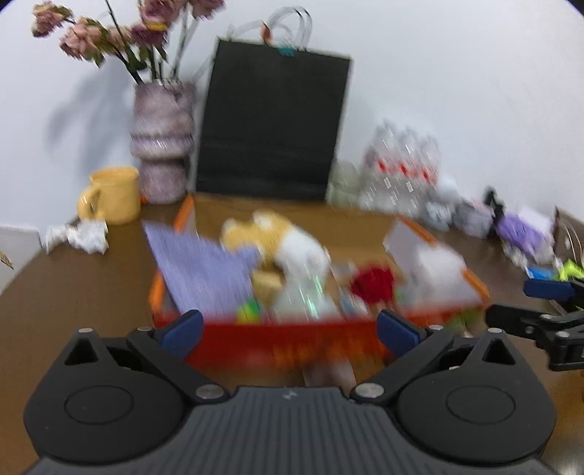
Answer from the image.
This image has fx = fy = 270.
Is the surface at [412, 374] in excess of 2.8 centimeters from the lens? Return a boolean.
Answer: True
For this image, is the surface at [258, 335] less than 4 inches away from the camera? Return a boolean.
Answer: False
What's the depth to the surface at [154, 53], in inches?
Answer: Depth: 13.5 inches.
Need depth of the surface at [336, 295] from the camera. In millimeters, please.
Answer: The camera is 328 millimeters from the surface at [336, 295].
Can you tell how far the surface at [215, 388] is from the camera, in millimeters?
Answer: It's 60 millimeters away.
